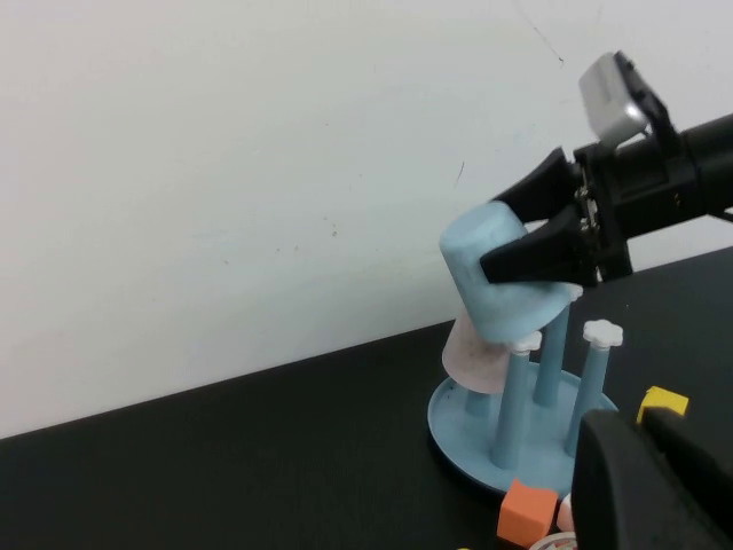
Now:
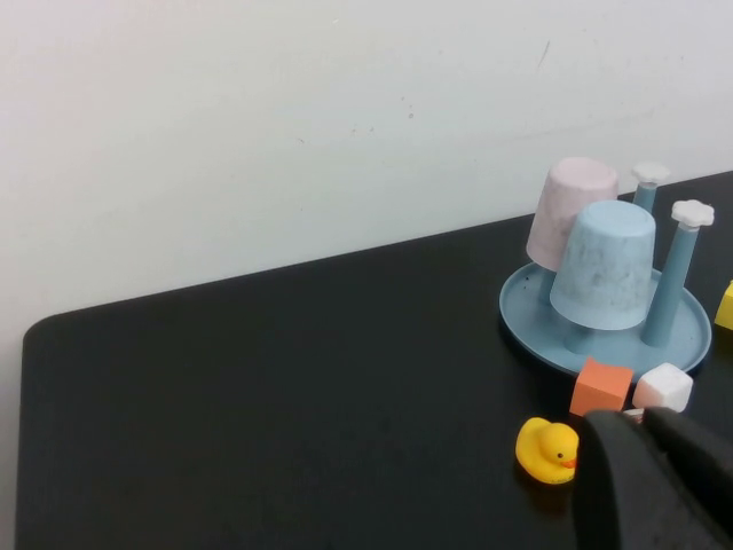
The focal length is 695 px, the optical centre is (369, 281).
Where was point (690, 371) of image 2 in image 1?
hidden
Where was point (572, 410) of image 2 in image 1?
[499, 534]
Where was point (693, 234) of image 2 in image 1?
[604, 353]
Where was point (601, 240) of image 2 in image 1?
[518, 363]
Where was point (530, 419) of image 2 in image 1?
[459, 549]
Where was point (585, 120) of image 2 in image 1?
hidden
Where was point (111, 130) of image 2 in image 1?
[28, 265]
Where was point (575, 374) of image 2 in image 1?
[501, 493]
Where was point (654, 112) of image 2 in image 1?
hidden
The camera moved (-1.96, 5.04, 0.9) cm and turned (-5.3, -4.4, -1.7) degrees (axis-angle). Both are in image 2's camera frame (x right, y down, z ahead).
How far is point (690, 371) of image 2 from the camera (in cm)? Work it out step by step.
Match in image 1: hidden, so can't triangulate
Depth by eye ≈ 60.8 cm
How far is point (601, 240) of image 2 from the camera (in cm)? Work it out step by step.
Match in image 1: (518, 363)
Lens distortion: small
With the camera's turn undone = (518, 363) rotated by (5.3, 4.4, 1.7) degrees = (572, 305)
Parallax in y = 305 − 240 = 65 px
Pixels from centre = 305 − 281 = 24 px
Depth = (focal length × move down − pixels from centre × move ahead) / parallax = (695 × 5.04 − 24 × 0.9) / 65 = (3502.8 − 21.6) / 65 = 3481.2 / 65 = 53.6 cm
